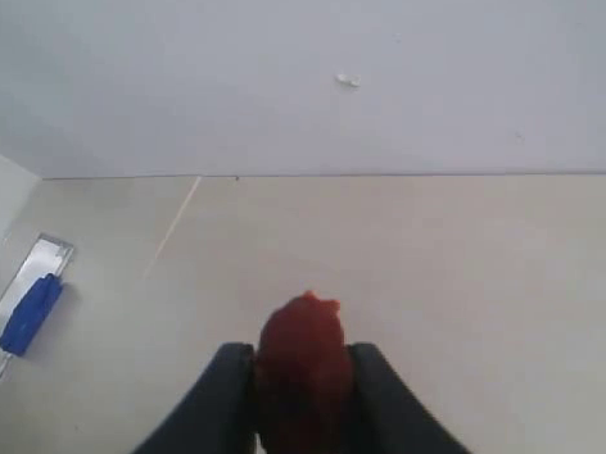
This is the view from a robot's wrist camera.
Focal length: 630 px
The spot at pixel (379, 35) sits 36cm from the camera.
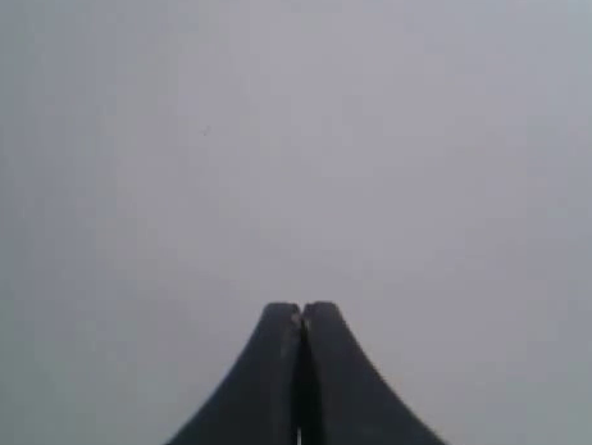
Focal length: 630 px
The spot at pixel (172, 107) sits 59cm from the camera.
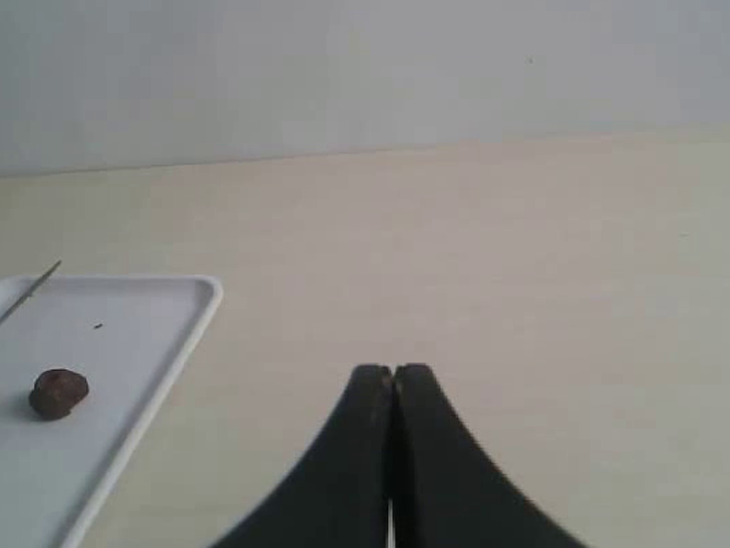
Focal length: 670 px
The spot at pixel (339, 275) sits 51cm from the camera.
